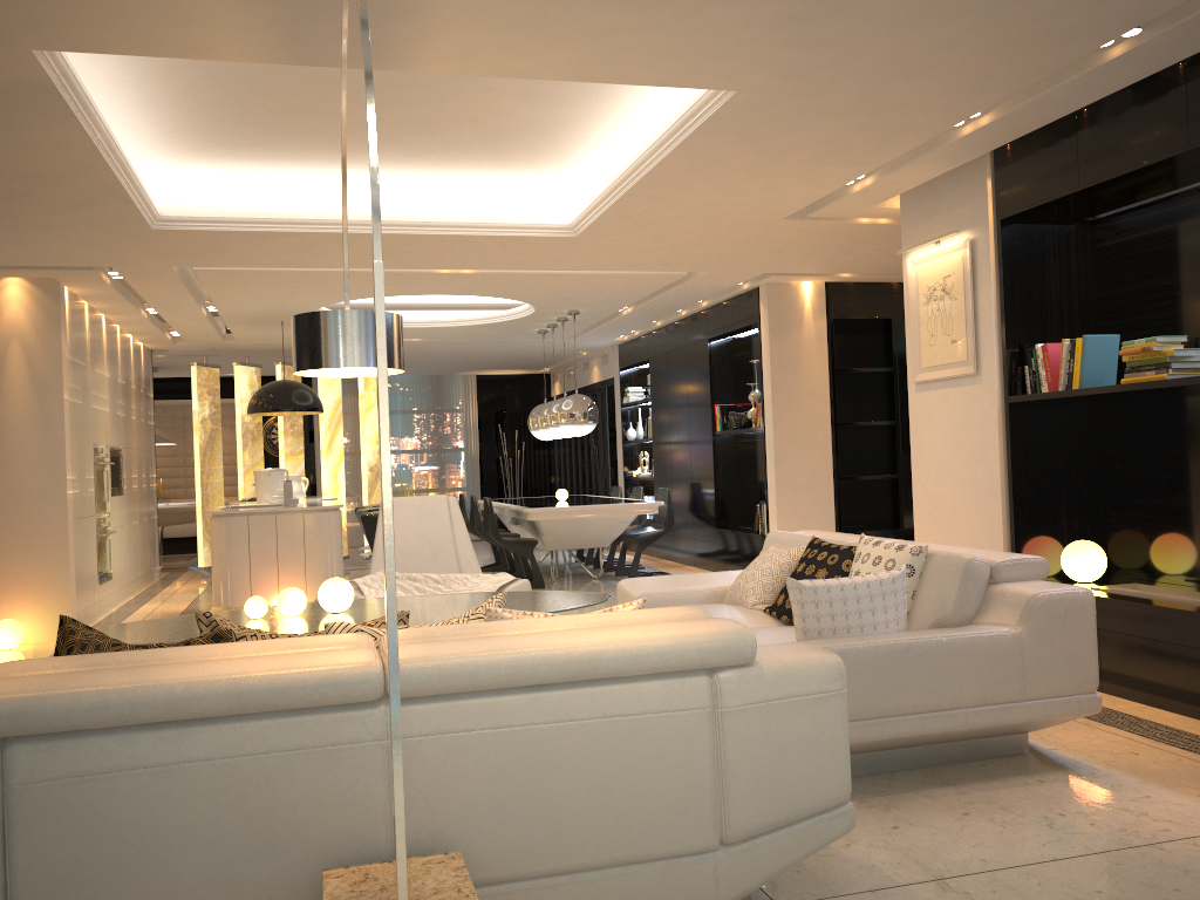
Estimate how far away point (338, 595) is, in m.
4.18
